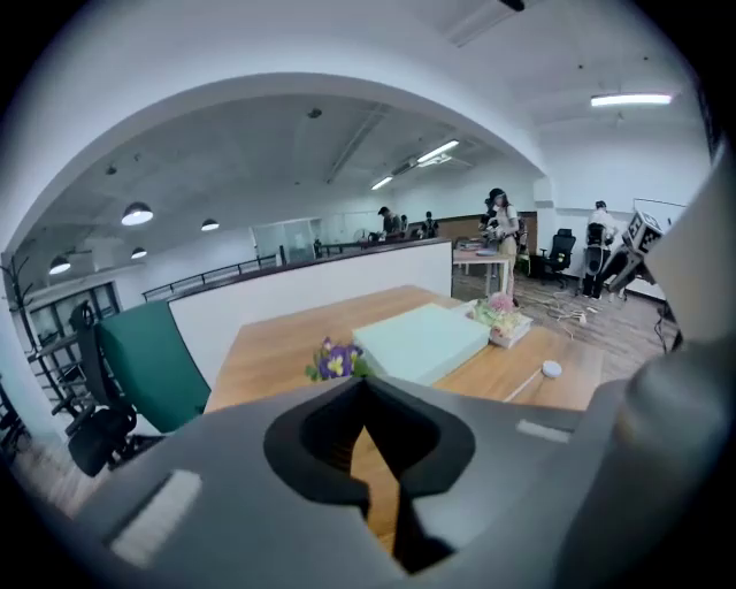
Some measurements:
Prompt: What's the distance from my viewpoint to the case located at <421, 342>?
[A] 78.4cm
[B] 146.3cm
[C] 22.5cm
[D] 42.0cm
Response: D

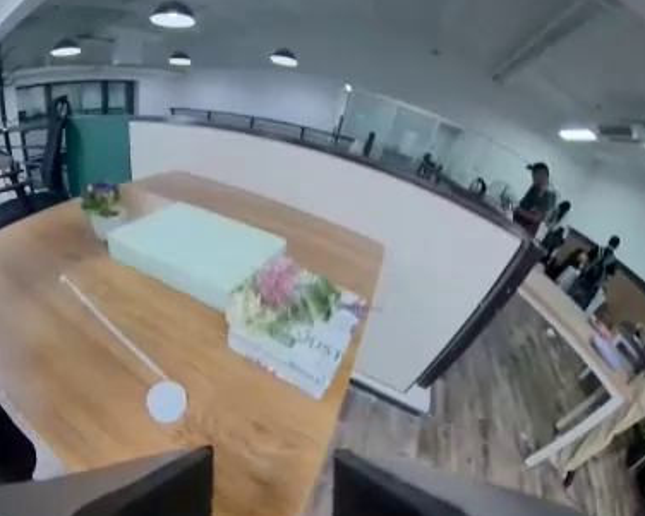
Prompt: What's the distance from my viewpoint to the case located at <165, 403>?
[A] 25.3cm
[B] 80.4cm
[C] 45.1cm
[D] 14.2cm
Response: A

